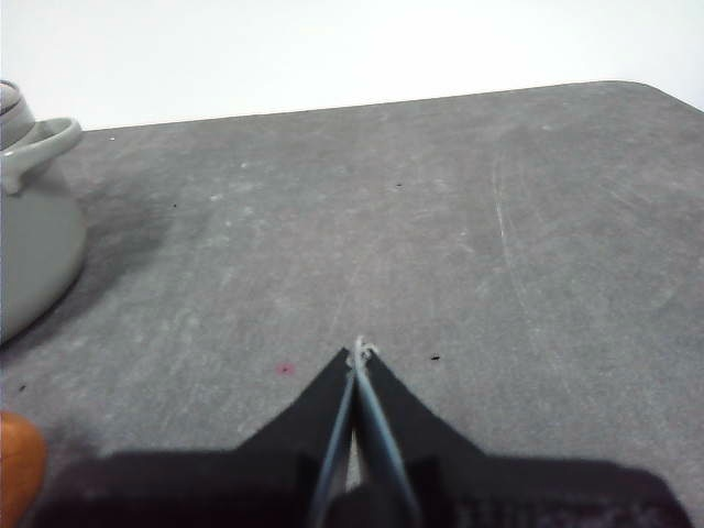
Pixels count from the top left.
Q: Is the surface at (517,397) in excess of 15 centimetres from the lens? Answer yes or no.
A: Yes
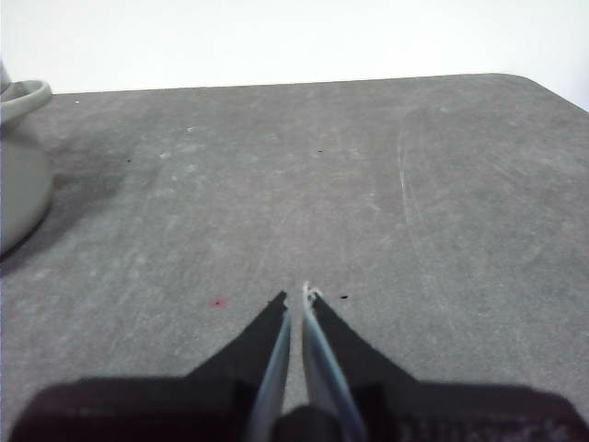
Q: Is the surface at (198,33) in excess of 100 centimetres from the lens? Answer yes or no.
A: No
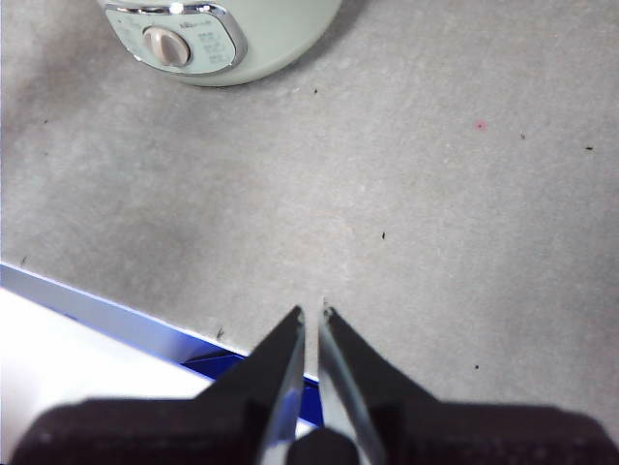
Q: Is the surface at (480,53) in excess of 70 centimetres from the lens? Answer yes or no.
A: No
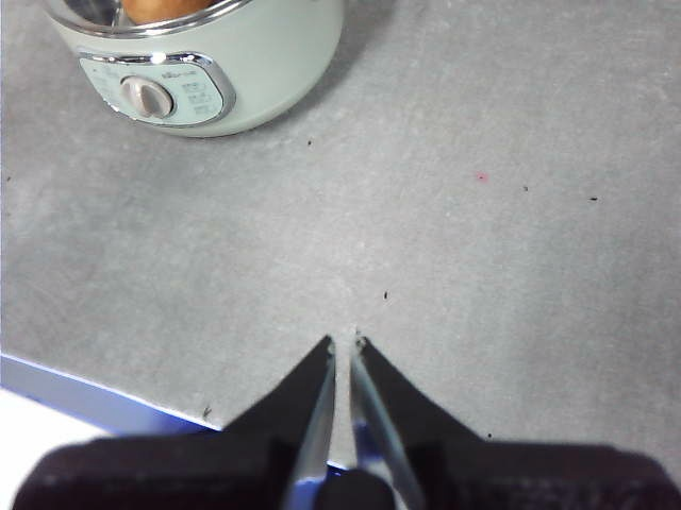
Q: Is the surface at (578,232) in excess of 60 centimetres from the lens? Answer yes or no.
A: No
